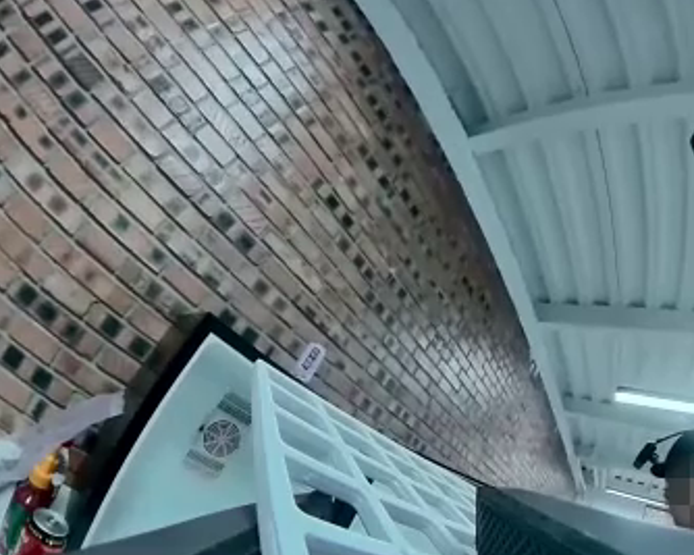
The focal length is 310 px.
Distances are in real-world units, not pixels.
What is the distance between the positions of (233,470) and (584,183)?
2.085 meters

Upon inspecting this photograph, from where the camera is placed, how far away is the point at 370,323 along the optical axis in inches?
43.24

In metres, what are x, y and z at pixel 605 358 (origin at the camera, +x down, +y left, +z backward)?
(0.666, -2.413, -2.273)

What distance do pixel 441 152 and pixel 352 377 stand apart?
108.1cm

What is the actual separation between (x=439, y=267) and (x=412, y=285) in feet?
0.679

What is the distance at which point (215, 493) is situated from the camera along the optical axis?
22.68 inches

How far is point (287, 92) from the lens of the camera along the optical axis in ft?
3.073

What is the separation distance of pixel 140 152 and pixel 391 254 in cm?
84.1

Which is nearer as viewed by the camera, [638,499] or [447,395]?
[447,395]

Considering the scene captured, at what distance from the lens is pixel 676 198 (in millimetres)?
1168

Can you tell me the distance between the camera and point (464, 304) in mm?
1486

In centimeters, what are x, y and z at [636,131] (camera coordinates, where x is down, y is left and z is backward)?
(-80.5, -135.6, -113.8)

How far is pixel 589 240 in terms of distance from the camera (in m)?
1.709

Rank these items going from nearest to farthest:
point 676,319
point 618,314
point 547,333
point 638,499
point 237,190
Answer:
point 237,190, point 676,319, point 618,314, point 547,333, point 638,499

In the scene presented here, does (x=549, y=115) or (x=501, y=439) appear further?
(x=501, y=439)

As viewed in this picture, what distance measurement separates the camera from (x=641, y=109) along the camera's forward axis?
0.933 meters

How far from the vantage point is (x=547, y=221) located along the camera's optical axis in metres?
1.828
